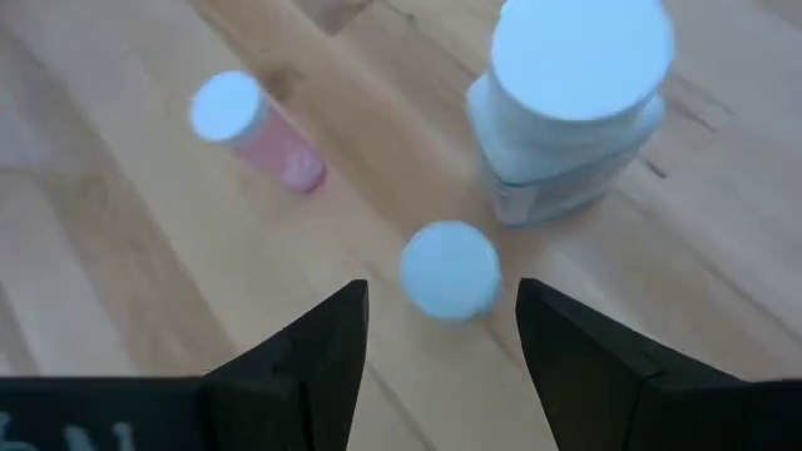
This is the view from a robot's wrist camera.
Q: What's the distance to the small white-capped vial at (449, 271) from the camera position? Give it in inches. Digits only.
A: 4.3
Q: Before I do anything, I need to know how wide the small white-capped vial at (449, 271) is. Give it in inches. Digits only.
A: 1.0
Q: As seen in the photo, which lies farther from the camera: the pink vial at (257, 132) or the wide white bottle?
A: pink vial
